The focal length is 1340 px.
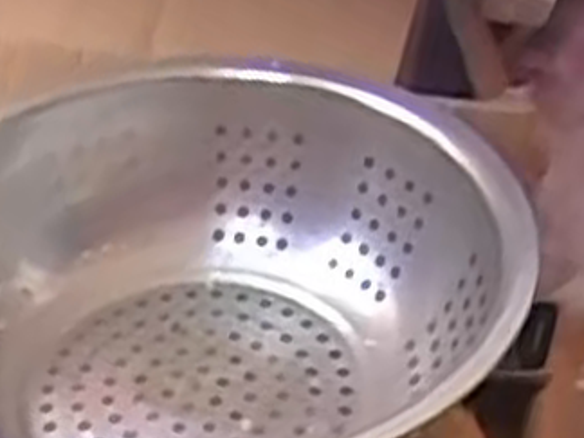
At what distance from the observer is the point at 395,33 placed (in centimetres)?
100.0

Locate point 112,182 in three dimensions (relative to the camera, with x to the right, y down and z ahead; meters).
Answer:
(-0.116, -0.024, 0.869)

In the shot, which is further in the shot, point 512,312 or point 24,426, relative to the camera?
point 24,426

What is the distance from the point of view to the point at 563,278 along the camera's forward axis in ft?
3.346

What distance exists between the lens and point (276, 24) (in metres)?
1.024

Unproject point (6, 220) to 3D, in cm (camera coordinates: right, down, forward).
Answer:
(-17.0, 0.1, 79.3)

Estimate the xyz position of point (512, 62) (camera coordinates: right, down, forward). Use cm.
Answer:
(20.7, -14.7, 129.8)

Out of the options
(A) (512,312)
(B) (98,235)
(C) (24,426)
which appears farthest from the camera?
(B) (98,235)

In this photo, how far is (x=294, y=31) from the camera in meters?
1.035

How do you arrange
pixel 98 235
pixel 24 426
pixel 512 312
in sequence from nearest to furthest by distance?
pixel 512 312, pixel 24 426, pixel 98 235

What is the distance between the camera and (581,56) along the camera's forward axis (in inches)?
53.35

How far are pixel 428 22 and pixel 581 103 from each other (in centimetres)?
17.5

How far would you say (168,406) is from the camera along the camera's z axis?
773mm

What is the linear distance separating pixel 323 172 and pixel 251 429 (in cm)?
18.7

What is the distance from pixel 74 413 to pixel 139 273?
0.393 ft

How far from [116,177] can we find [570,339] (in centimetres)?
38.2

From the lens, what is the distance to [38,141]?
85.1 cm

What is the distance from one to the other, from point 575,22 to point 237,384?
2.247ft

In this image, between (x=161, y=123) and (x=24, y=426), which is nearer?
(x=24, y=426)

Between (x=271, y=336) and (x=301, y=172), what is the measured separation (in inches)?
4.46

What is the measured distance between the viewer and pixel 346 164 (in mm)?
855

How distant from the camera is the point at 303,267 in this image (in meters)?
0.867
